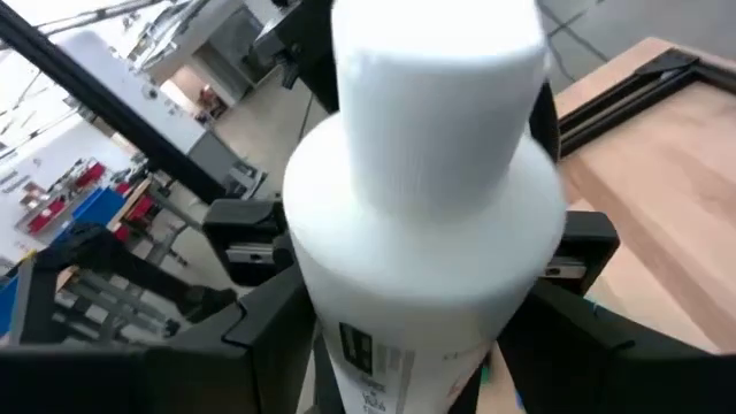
What vertical offset, in the gripper frame, lies between the white bottle at [426, 202] and the gripper's approach axis (cm)?
Answer:
up by 3.9 centimetres
